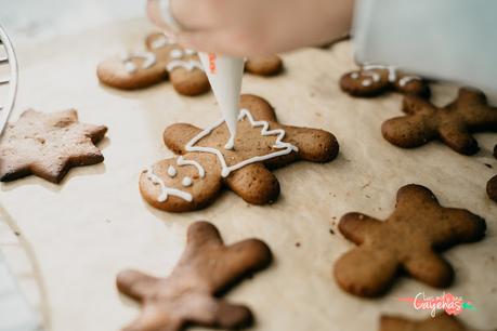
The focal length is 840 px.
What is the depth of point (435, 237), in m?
0.40
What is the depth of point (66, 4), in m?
0.59
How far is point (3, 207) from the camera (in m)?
0.43
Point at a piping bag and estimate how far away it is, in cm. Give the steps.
Location: (225, 87)
Edges: (220, 55), (233, 147)
Apparent span = √((233 - 220)² + (147 - 55)²) = 93 px
Real span ≈ 4.5 cm
Distance = focal length × real span / apparent span = 840 × 4.5 / 93 = 40.6 cm
